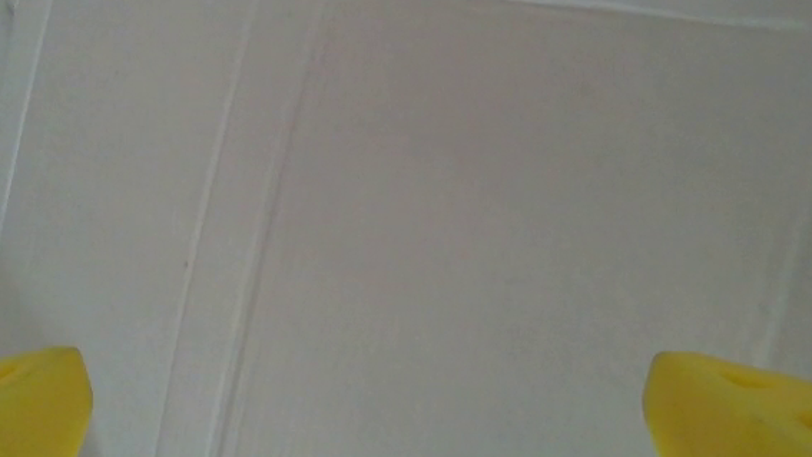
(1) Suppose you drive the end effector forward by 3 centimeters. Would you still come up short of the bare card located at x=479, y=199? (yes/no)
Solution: Yes
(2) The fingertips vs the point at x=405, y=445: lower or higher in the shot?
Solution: Higher
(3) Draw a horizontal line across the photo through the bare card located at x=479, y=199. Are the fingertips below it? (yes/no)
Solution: Yes
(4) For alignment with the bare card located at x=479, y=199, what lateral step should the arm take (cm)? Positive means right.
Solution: 2.9
